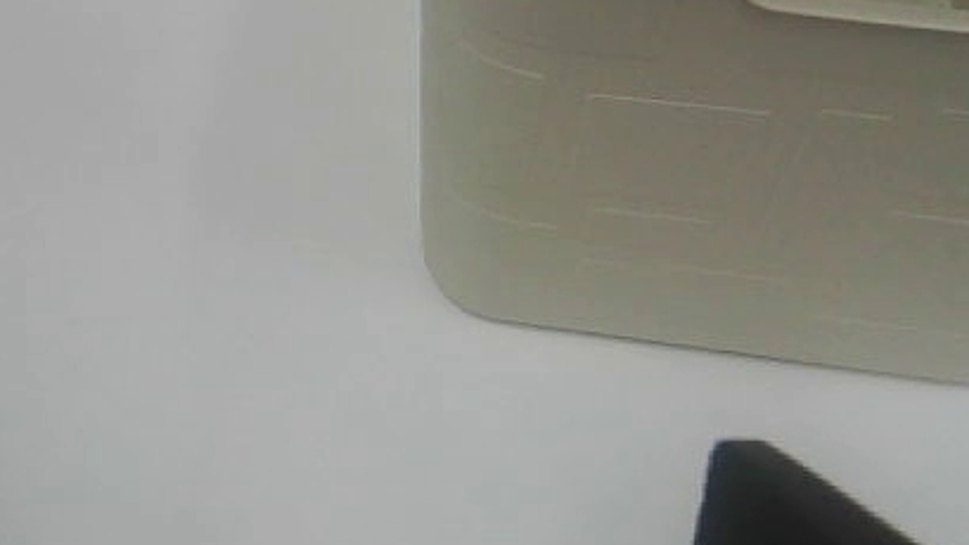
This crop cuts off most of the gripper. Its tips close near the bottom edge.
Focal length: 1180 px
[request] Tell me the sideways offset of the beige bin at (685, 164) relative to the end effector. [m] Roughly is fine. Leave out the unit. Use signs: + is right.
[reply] 0.10
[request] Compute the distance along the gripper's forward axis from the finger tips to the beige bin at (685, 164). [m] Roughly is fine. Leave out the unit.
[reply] 0.21
